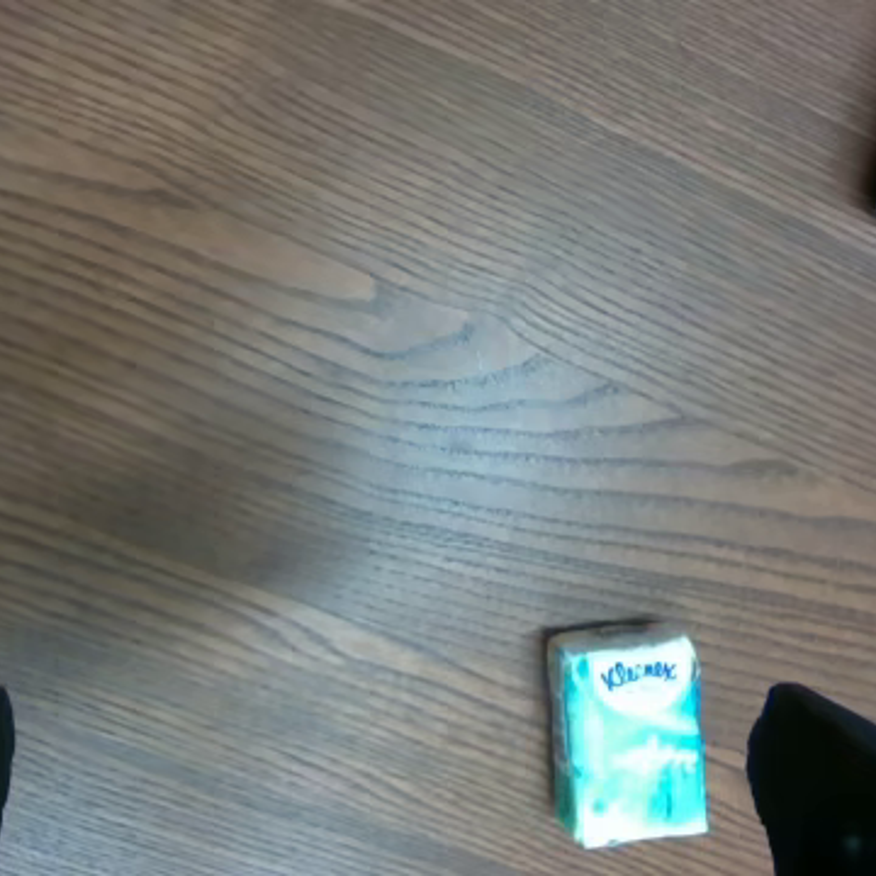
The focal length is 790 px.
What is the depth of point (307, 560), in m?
0.295
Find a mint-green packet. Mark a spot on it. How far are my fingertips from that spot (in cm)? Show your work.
Where the fingertips would meet: at (366, 721), depth ≈ 9.5 cm
Mint-green packet: at (621, 667), depth ≈ 28.5 cm
Forward = object depth - fingertip depth = 28.5 - 9.5 = 19.0 cm
Right of the fingertips ≈ 9.0 cm
Down from the fingertips ≈ 4.8 cm
Distance = sqrt(forward^2 + right^2 + down^2) = sqrt(19.0^2 + 9.0^2 + 4.8^2) = 21.6 cm
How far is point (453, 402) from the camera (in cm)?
29.9
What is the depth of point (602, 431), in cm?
30.7
